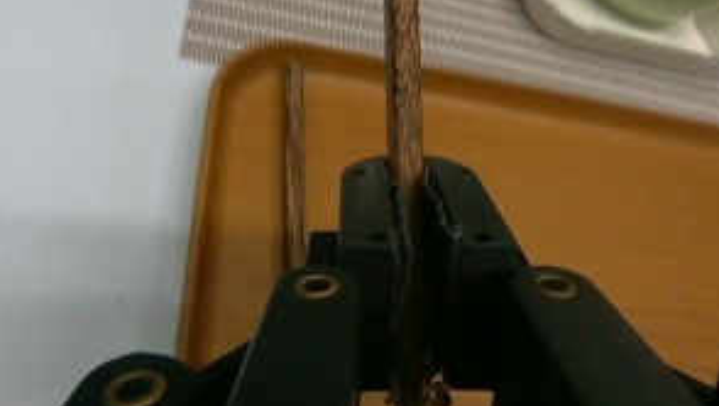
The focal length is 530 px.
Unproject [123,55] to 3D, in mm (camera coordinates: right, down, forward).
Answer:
(-87, -54, 192)

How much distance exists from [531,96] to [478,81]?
28 mm

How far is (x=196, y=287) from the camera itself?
0.482ft

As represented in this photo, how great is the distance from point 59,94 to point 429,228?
14.8 cm

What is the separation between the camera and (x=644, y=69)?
297 millimetres

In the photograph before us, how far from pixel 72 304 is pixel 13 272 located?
0.060ft

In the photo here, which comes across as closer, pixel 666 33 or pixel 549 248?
pixel 549 248

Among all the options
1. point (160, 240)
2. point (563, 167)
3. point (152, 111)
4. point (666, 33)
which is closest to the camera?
point (160, 240)

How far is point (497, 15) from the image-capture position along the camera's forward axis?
11.03 inches

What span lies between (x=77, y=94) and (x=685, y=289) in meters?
0.241

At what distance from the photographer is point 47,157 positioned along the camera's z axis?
0.534ft

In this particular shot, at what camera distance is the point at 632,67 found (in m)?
0.294

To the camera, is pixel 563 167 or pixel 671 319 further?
pixel 563 167

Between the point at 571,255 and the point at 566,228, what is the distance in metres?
0.012

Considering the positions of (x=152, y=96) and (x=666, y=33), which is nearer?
(x=152, y=96)

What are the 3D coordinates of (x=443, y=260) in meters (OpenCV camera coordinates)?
(0.013, 0.009, 0.080)

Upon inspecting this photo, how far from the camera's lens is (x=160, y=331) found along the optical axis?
147mm

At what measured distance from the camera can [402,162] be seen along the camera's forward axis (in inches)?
3.70

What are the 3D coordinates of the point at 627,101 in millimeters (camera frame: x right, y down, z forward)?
(140, -53, 277)

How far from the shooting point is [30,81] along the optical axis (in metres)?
0.174

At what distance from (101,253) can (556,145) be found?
0.609ft

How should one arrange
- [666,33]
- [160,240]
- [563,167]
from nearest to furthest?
[160,240] → [563,167] → [666,33]

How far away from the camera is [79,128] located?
17.1 centimetres
